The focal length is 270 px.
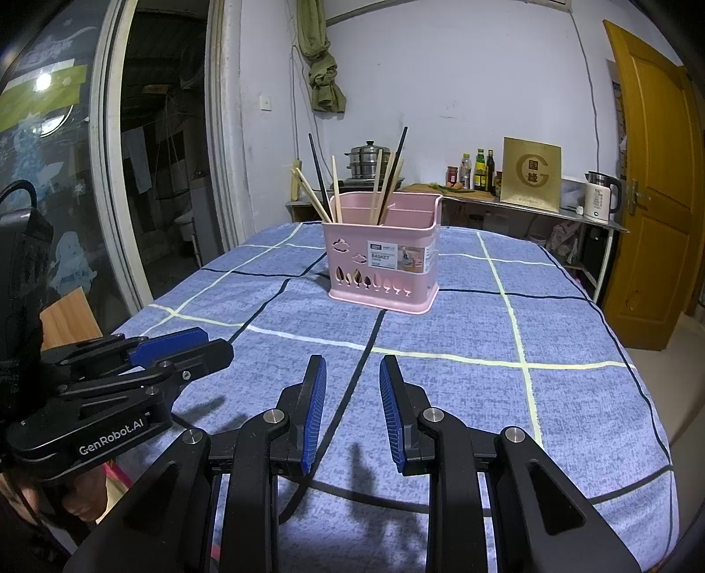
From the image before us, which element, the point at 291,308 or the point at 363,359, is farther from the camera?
the point at 291,308

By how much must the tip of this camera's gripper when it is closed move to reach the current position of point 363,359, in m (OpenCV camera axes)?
(0.011, 0.028, 0.141)

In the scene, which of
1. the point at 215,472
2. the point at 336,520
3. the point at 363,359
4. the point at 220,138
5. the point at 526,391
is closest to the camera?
the point at 215,472

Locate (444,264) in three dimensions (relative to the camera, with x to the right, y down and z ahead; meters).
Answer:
(0.170, -0.058, 0.469)

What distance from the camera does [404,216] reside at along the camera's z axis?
0.335m

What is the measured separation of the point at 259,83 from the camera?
1.022 meters

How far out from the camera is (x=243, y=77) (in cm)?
92.5

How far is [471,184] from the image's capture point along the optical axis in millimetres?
1403

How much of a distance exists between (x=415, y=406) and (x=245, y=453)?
5.6cm

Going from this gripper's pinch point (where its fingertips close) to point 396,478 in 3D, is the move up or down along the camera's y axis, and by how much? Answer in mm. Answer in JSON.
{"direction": "down", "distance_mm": 89}

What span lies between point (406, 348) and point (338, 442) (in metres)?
0.130

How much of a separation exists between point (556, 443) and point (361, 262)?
29.9 cm

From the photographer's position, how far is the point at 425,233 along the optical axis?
290 millimetres

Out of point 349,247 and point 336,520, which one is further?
point 349,247

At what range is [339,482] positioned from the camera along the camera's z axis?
0.155m

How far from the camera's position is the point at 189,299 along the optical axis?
0.416 m

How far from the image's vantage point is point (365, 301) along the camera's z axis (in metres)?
0.365

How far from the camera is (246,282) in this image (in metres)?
0.451

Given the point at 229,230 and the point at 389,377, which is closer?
the point at 389,377

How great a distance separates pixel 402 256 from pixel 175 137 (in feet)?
10.629

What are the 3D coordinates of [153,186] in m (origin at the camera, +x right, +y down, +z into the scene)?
(-2.332, -1.298, 2.378)

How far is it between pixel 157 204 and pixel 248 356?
340.4cm

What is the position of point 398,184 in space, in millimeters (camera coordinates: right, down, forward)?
(274, -640, 1455)

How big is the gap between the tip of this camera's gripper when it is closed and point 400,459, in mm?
64

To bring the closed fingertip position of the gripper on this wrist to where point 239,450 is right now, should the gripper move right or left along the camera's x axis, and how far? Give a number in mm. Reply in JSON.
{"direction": "left", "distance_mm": 32}

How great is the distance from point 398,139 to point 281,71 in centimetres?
84.1

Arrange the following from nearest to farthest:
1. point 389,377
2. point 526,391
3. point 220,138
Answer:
1. point 389,377
2. point 526,391
3. point 220,138
